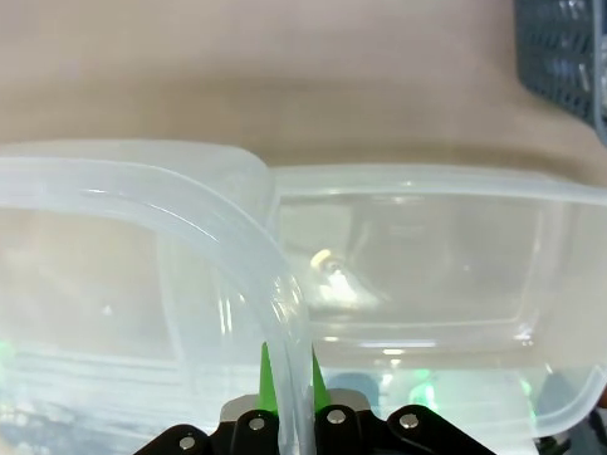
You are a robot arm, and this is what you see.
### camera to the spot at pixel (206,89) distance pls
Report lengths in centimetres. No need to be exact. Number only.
31

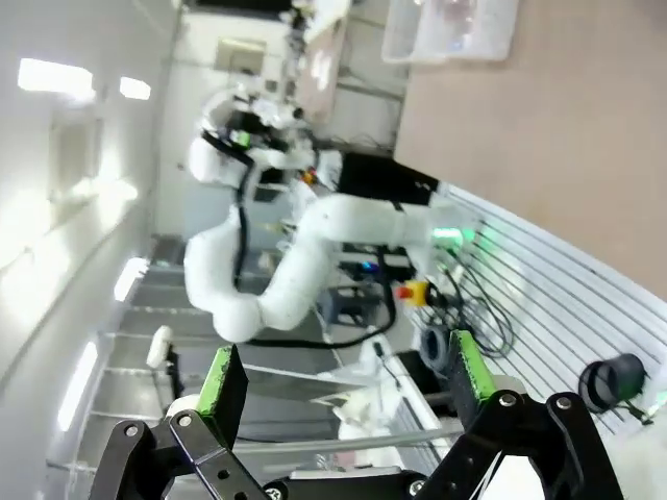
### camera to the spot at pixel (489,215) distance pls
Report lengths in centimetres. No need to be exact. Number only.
86

